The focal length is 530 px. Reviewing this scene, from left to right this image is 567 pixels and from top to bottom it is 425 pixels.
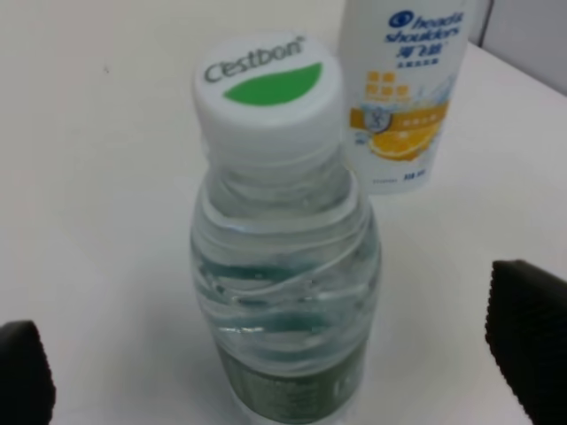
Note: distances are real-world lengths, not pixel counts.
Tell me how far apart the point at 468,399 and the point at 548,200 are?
14.1 centimetres

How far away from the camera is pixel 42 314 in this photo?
0.250 metres

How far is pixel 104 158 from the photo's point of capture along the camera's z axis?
0.321 metres

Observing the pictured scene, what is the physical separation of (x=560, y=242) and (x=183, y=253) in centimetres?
20.0

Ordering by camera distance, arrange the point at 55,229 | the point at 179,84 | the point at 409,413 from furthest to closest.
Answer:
the point at 179,84
the point at 55,229
the point at 409,413

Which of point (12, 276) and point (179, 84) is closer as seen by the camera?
point (12, 276)

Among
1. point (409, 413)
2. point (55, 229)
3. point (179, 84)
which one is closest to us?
point (409, 413)

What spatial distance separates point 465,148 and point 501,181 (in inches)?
1.28

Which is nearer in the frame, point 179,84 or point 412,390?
point 412,390

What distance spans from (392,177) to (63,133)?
0.666 ft

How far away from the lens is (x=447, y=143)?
1.104ft

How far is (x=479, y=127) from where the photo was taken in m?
0.350

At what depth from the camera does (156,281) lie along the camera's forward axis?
26.5 centimetres

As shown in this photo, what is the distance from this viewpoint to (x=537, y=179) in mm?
320

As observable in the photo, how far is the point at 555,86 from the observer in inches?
15.00

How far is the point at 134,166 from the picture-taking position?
31.8 cm

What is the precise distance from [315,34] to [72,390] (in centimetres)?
32.0

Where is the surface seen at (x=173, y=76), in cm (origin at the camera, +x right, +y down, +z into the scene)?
(-7.6, -9.9, 38.1)

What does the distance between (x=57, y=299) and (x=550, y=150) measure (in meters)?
0.299

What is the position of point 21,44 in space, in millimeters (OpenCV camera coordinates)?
(-192, -127, 400)

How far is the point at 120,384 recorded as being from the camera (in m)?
0.229

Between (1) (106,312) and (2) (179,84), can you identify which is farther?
(2) (179,84)

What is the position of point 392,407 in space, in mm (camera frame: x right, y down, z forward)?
(46, 79, 221)
